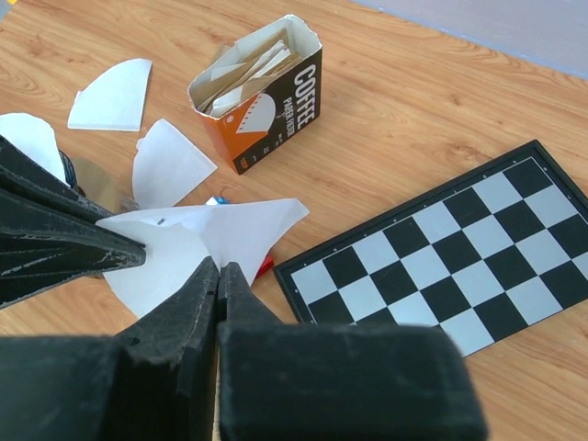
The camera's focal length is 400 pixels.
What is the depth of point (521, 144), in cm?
45.9
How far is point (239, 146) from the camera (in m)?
0.449
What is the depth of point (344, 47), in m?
0.539
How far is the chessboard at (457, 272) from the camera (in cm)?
38.5
